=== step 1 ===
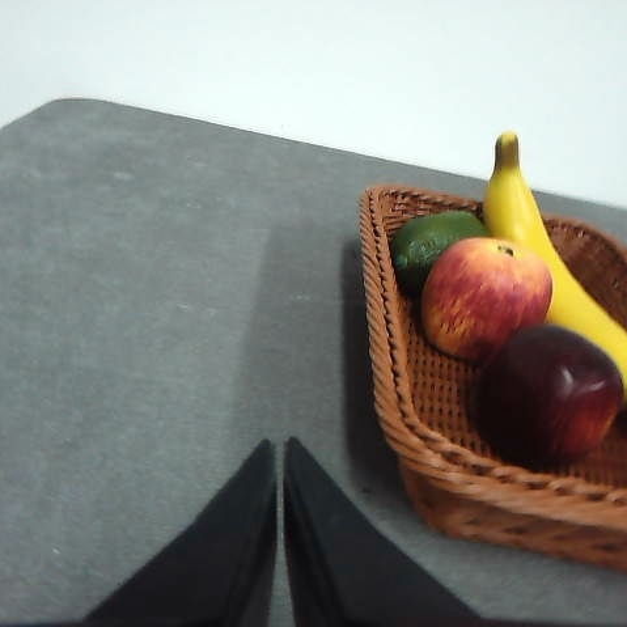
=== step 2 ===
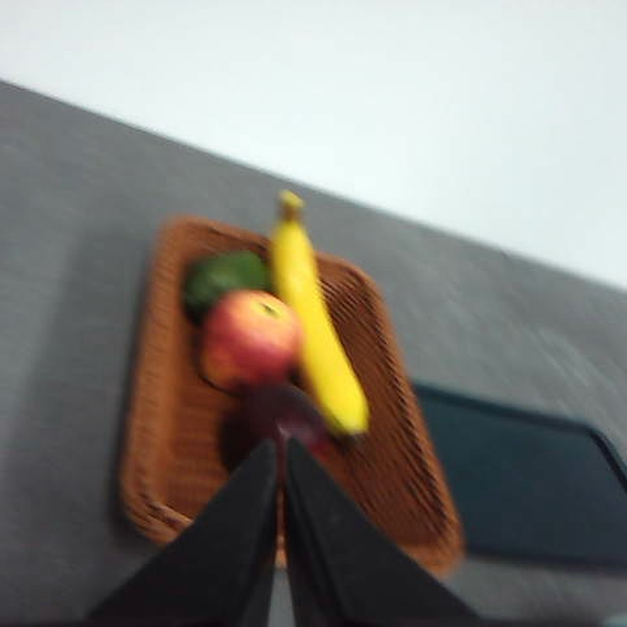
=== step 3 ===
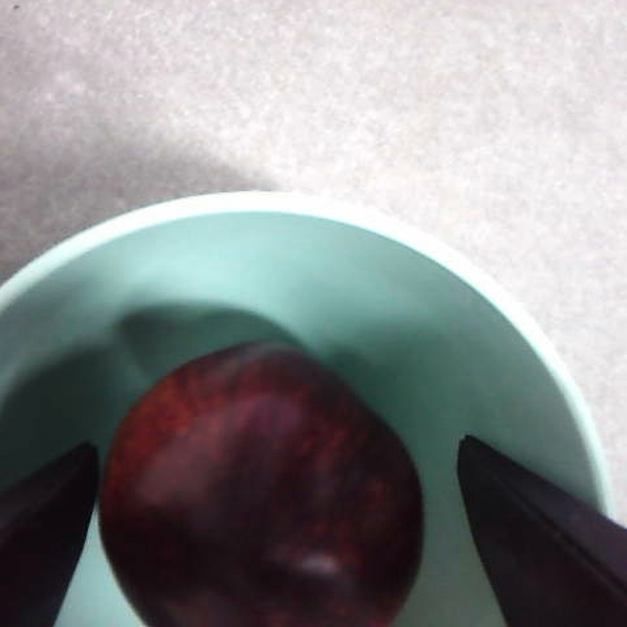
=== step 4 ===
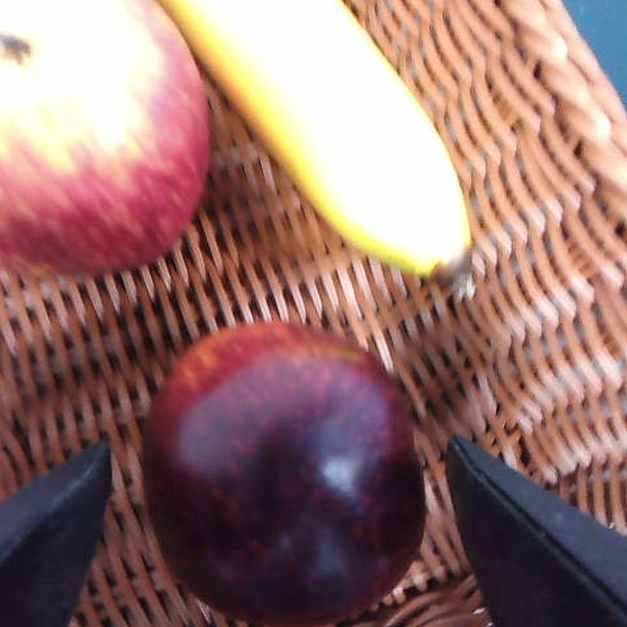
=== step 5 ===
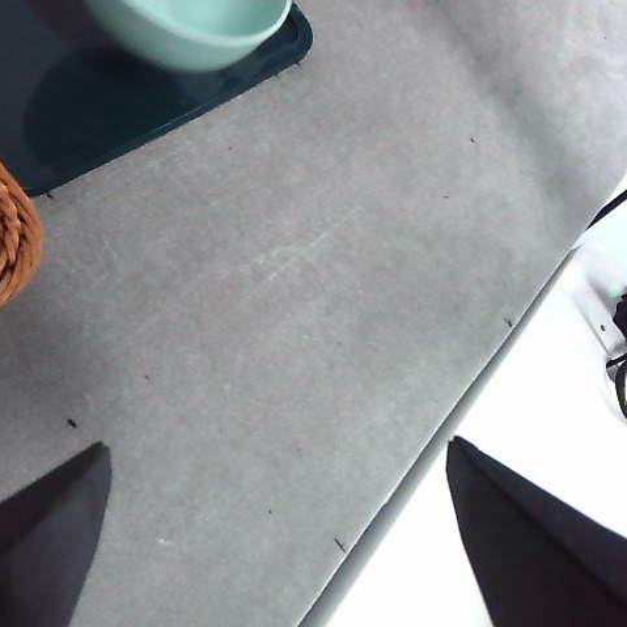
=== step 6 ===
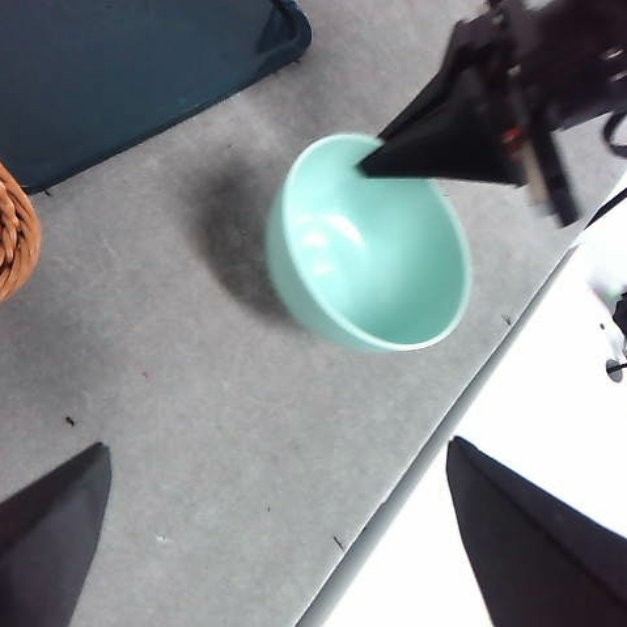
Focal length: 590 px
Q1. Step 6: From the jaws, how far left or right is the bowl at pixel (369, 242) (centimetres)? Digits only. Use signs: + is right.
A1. 5.4

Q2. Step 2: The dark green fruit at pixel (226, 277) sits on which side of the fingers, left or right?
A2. left

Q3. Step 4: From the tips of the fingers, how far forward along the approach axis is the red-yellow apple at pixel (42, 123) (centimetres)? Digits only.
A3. 1.4

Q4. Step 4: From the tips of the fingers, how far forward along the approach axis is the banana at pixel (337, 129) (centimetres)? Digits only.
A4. 4.4

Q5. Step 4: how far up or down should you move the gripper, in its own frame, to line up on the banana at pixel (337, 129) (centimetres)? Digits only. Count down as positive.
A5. -6.2

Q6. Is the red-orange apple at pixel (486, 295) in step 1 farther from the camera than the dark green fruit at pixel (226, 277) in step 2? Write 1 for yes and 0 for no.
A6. 0

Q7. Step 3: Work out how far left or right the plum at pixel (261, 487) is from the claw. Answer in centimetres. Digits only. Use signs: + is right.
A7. -0.4

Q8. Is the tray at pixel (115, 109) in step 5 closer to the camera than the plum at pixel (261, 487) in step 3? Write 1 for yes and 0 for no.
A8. 0

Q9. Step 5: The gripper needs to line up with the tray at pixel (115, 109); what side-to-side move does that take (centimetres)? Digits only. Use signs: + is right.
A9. -9.8

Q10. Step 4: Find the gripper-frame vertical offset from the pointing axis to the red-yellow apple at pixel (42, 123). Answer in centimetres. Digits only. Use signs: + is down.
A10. -6.5

